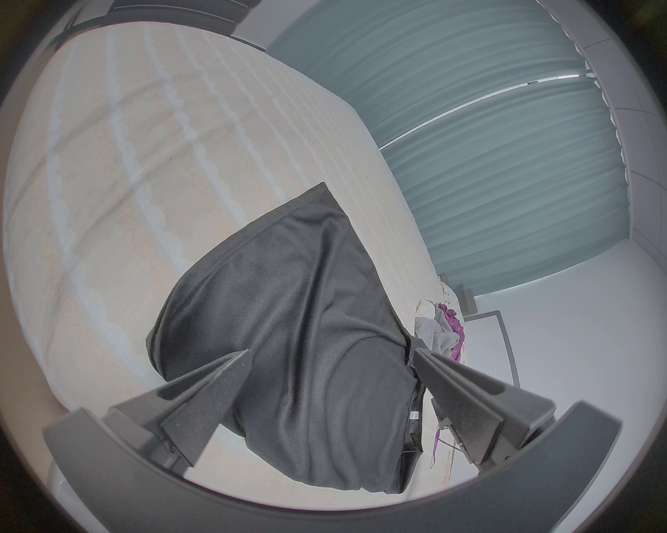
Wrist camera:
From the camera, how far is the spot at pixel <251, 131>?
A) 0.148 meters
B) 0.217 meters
B

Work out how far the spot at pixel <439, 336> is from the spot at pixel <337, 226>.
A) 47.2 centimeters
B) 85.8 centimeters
A

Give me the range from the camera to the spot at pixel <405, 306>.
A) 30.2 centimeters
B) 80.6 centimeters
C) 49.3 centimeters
C

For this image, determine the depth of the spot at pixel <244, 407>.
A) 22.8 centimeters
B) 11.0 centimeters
B

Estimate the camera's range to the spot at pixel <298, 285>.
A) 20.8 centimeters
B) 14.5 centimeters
A

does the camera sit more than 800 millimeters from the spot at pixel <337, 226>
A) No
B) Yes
A

